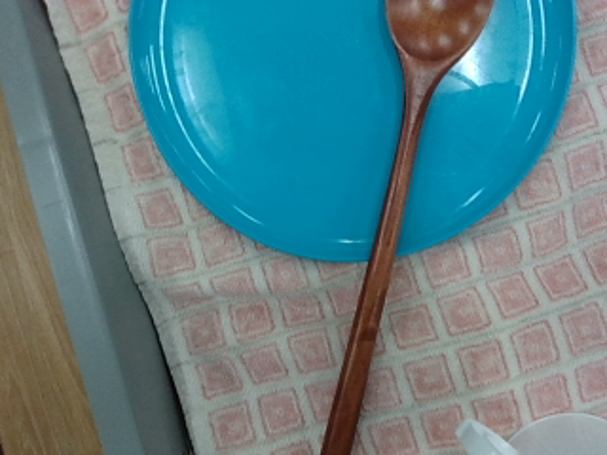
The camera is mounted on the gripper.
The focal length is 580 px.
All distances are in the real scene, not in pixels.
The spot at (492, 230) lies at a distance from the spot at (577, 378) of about 0.070 m.
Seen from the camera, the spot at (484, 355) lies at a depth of 0.239 m.
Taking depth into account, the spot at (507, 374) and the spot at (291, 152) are 0.128 m apart.
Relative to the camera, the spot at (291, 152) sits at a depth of 0.242 m.
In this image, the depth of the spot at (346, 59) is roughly 0.238 m.
